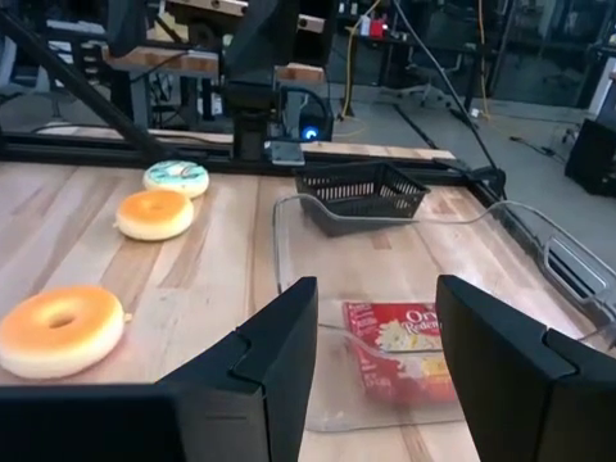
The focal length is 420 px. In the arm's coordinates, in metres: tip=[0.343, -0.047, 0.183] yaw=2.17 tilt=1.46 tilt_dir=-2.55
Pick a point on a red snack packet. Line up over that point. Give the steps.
Red snack packet: at (395, 327)
Going straight down, the gripper lands: below the picture
Gap right in the picture ≈ 0.045 m
Gap up in the picture ≈ 0.188 m
Picture right, in the arm's axes = (cos(yaw), sin(yaw)) = (cos(2.17), sin(2.17)) = (-0.564, 0.826)
Picture up, in the arm's axes = (-sin(yaw), cos(yaw)) = (-0.826, -0.564)
Move = gap right · picture right + gap up · picture up = 0.045 · (-0.564, 0.826) + 0.188 · (-0.826, -0.564) = (-0.181, -0.069) m
New position = tip + move = (0.343, -0.047) + (-0.181, -0.069) = (0.162, -0.116) m
Distance to move = √((-0.181)² + (-0.069)²) = 0.194 m
Already lined up (within 0.02 m)? 0.194 ≥ 0.02, so no
